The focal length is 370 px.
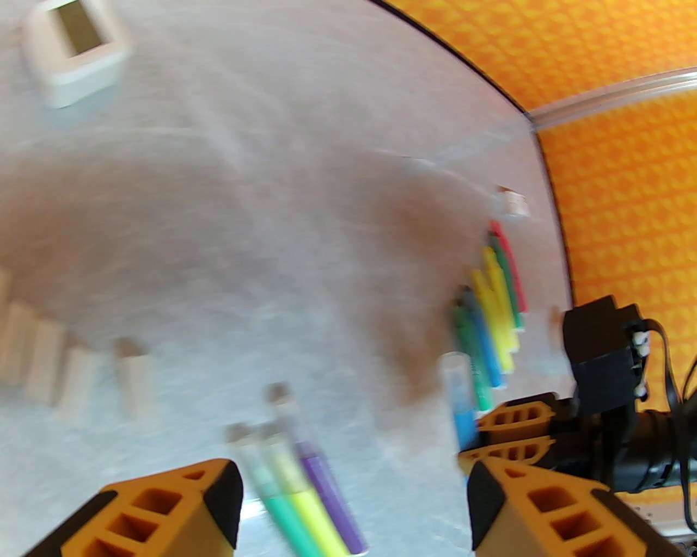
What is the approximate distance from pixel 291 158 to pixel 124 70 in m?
0.131

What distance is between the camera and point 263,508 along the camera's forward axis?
181mm

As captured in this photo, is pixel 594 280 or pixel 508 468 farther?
pixel 594 280

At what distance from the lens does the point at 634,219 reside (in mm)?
561

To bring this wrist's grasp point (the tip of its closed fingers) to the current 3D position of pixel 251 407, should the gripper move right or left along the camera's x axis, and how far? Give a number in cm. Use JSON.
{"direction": "left", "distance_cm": 4.7}

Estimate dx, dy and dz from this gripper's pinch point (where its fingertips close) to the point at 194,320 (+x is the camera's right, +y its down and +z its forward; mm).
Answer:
(-73, -31, 84)

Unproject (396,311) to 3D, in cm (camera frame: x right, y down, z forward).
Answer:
(3.7, 1.4, 27.5)

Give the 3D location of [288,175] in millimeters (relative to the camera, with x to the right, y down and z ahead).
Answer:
(-37, -76, 227)

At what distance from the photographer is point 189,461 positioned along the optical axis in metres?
0.160

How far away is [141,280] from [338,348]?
12.9cm

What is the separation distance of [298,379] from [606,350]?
0.167 meters

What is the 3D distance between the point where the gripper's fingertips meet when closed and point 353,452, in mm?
152

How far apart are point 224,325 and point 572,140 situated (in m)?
0.822

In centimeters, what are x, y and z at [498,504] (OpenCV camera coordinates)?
(3.5, 4.8, 6.7)

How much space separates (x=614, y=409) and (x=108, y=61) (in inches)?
13.91

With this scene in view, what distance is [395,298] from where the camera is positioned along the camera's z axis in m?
0.276

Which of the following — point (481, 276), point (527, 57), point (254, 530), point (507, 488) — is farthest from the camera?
point (527, 57)

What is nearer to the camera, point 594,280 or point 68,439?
point 68,439

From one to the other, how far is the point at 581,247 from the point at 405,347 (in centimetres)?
62.3

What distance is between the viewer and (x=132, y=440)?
5.62 inches

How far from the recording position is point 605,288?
628mm

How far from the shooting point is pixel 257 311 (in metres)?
0.201

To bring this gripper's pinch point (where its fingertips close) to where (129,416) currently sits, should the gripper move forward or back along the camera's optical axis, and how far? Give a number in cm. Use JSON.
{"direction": "forward", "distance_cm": 5.3}

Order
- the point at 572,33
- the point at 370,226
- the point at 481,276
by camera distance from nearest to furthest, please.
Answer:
1. the point at 370,226
2. the point at 481,276
3. the point at 572,33

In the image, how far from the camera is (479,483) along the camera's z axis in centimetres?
8.0

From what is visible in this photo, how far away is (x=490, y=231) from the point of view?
401mm

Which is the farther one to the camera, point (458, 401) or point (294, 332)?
point (294, 332)
